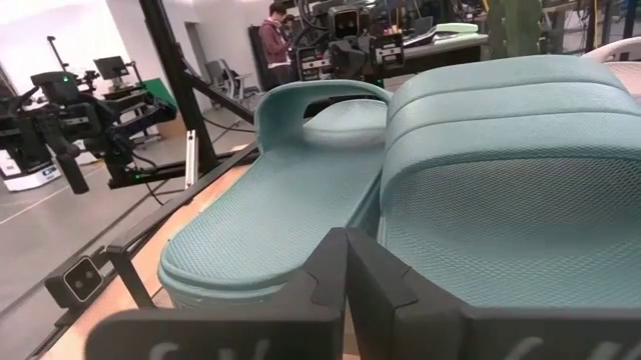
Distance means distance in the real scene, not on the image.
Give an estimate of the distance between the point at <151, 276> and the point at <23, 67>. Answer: 6250 millimeters
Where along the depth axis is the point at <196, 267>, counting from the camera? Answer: 151 millimeters
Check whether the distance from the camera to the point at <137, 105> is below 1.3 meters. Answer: yes
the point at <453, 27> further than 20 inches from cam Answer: yes
